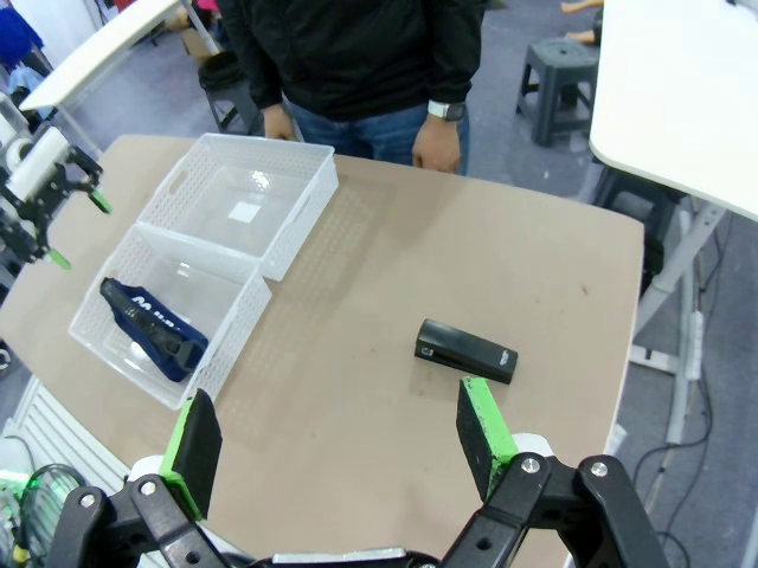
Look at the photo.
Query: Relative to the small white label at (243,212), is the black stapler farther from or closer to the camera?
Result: closer
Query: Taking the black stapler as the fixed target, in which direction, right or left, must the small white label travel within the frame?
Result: right
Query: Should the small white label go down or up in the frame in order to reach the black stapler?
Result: down
